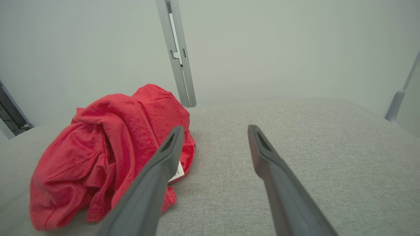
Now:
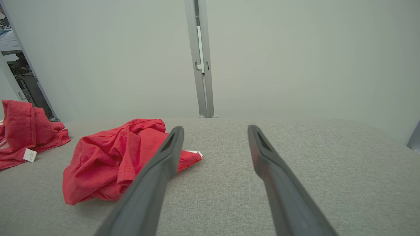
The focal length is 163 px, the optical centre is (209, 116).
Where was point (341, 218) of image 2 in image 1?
[322, 196]
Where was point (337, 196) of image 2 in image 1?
[317, 173]
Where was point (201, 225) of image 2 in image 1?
[177, 220]
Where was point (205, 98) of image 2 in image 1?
[186, 88]
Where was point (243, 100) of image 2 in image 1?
[225, 87]
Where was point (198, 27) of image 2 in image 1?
[170, 14]
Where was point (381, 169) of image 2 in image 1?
[360, 142]
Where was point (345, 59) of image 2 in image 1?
[321, 38]
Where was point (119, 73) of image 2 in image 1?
[91, 69]
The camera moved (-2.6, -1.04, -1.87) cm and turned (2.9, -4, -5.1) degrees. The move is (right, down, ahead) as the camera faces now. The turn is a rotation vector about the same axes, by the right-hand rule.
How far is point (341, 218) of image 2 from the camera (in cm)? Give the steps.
In image 1: (322, 196)
Lens distortion: small
Without the rotation = (322, 196) rotated by (-2.9, 4, 5.1) degrees = (335, 222)
Shift in x = 335 - 341 = -6 px, too small to triangulate
Depth by eye ≈ 20.0 cm
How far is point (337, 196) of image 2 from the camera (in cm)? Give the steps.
In image 1: (317, 173)
Lens distortion: small
Without the rotation = (317, 173) rotated by (-2.9, 4, 5.1) degrees = (330, 196)
Shift in x = 330 - 337 = -7 px, too small to triangulate
Depth by eye ≈ 22.8 cm
